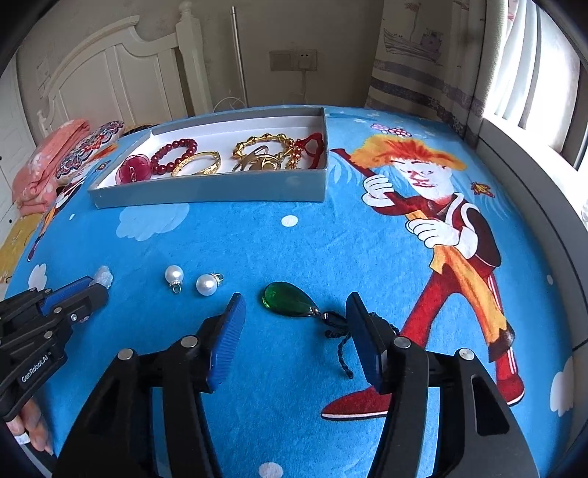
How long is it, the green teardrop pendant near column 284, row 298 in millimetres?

33 millimetres

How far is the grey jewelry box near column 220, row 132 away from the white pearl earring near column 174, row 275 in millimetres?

253 millimetres

